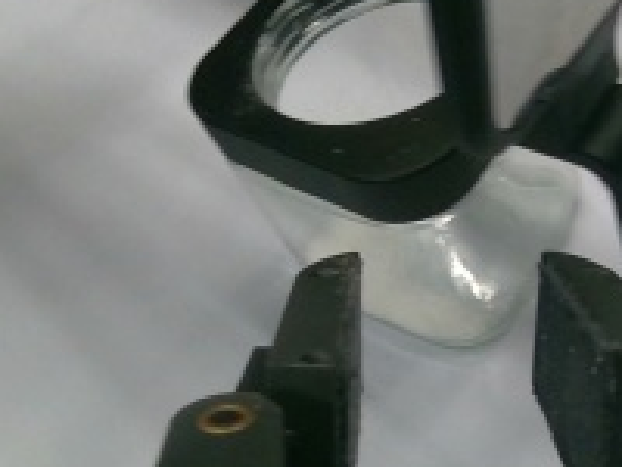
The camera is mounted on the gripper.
is point <200, 238> nearer to camera compared to point <231, 73>
Write 1 for yes and 0 for no. Answer: 0
Between point <203, 7> and point <150, 415>, how far is it? Reply in plain English. Answer: The distance is about 20.7 cm.
how much deeper in the frame is point <200, 244> than point <150, 415>
Reply in plain English. Answer: Point <200, 244> sits 3.4 cm further back.
Assess if point <446, 428> is at a larger distance from the camera than point <160, 119>. Write 1 for yes and 0 for no. Answer: 0
I'd like the distance from the camera to point <203, 7>. Reply in plain English. Answer: About 34.1 cm.
Say how far point <231, 73> is from point <200, 238>. Reply in plain English. Answer: 10.5 cm or so.
Estimate the distance that separates point <160, 119> and point <446, 428>. Reply in plain English. Answer: It comes to 19.1 cm.
